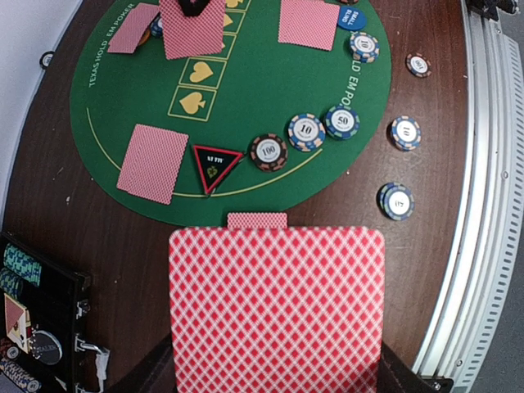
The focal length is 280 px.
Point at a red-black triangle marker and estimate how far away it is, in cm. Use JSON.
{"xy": [215, 163], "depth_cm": 30.5}
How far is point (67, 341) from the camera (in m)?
0.308
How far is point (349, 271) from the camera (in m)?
0.073
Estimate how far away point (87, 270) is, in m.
0.321
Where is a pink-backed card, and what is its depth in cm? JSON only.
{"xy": [277, 306], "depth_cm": 7.3}
